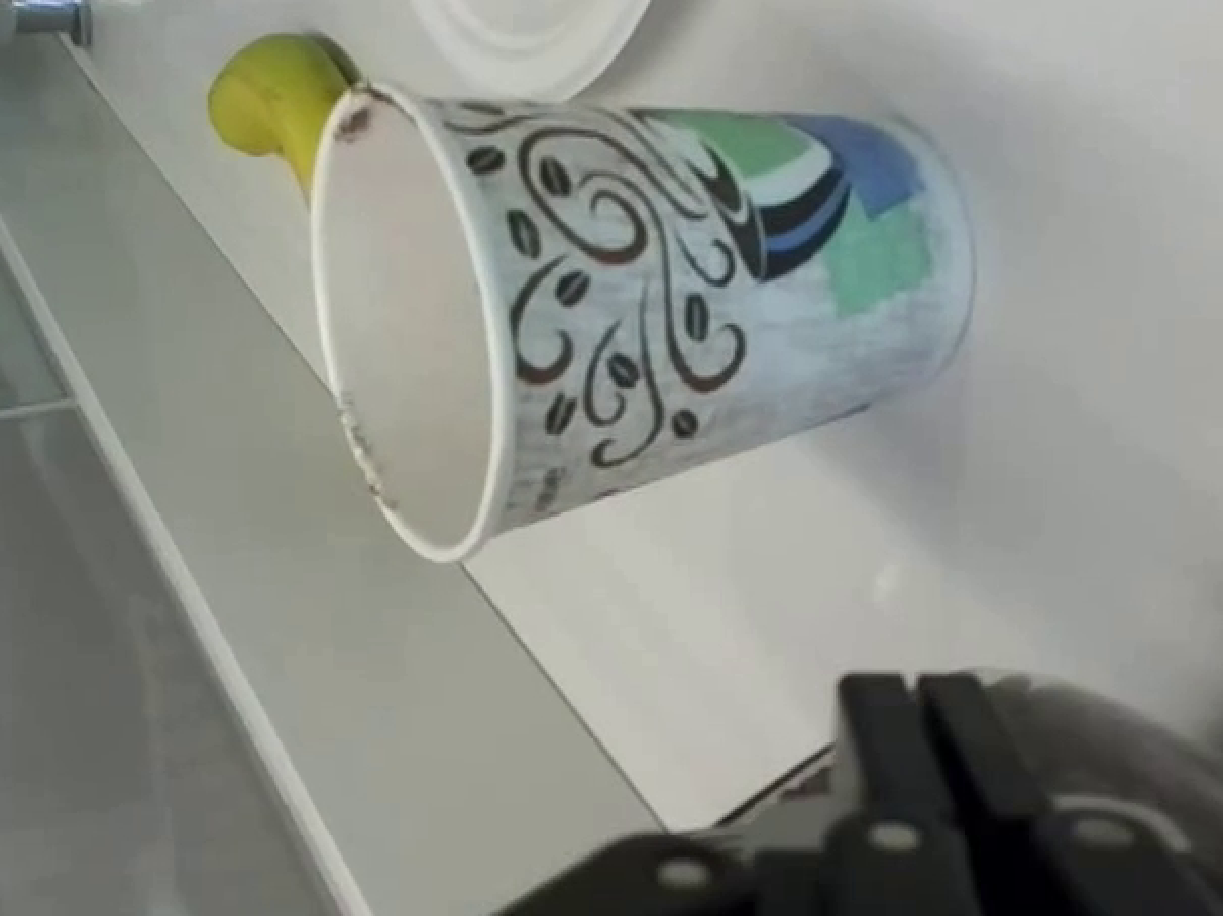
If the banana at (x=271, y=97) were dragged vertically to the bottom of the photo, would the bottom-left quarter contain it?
yes
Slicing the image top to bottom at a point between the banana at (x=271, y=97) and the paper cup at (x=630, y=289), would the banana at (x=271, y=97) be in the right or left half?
left
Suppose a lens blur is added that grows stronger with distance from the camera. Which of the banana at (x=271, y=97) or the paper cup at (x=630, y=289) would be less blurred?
the paper cup
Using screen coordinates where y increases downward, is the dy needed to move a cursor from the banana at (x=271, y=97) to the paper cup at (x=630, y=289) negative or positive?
positive
